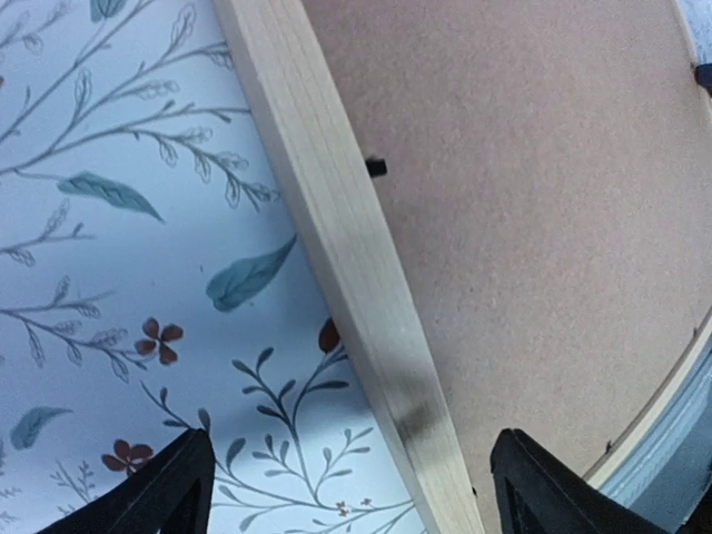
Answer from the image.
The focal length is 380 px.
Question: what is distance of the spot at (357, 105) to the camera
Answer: Depth: 0.114 metres.

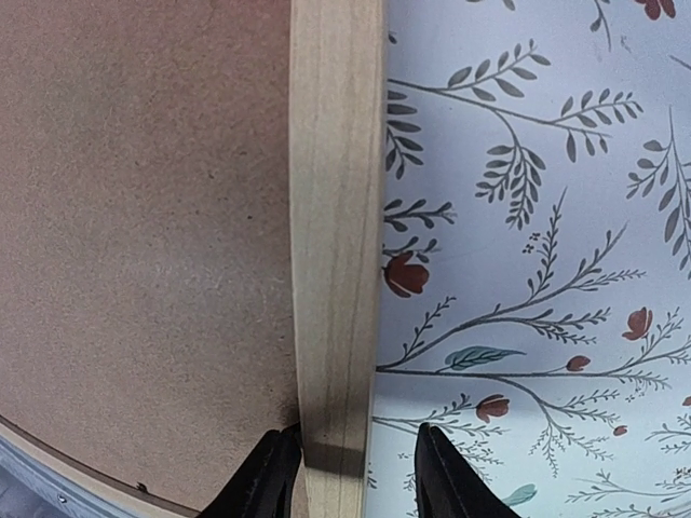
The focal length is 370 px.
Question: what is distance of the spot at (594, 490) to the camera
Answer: Depth: 0.117 metres.

